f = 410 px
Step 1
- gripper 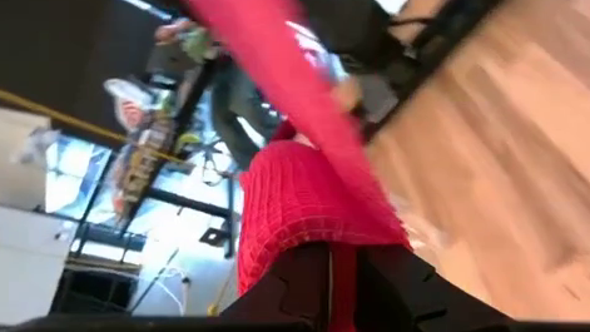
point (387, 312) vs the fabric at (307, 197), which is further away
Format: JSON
{"answer": "fabric at (307, 197)"}
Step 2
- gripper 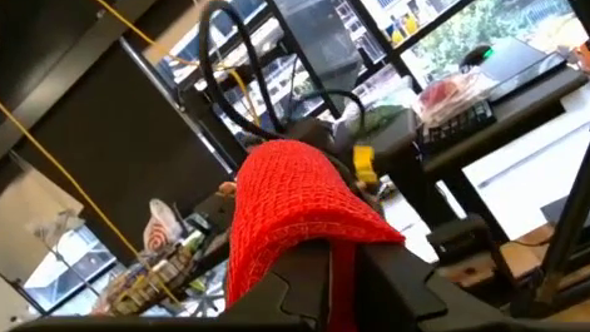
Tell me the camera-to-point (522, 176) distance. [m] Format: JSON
{"answer_m": 2.43}
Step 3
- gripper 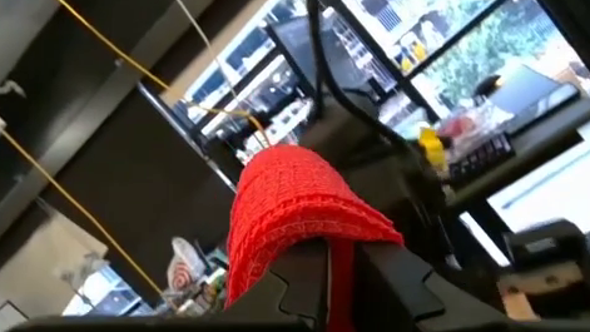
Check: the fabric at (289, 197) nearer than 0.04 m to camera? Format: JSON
{"answer": false}
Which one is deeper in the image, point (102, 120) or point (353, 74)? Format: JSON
{"answer": "point (102, 120)"}
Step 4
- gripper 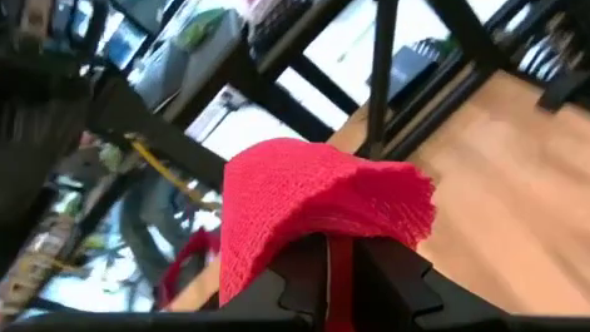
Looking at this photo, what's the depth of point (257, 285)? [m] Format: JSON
{"answer_m": 0.07}
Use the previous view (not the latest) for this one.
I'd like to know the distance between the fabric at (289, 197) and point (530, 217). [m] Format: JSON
{"answer_m": 2.63}
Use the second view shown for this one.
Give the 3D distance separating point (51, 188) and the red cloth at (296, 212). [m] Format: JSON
{"answer_m": 4.44}
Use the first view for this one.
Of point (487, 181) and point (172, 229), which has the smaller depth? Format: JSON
{"answer": "point (487, 181)"}
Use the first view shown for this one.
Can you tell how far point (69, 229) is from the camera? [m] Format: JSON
{"answer_m": 4.48}
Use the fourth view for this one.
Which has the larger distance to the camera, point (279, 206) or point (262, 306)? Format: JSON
{"answer": "point (279, 206)"}
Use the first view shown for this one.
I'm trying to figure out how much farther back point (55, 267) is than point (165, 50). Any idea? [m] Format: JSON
{"answer_m": 2.08}
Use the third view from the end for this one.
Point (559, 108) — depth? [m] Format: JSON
{"answer_m": 0.81}
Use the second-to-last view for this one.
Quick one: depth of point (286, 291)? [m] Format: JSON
{"answer_m": 0.07}
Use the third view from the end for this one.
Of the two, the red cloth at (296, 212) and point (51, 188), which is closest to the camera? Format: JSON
{"answer": "red cloth at (296, 212)"}
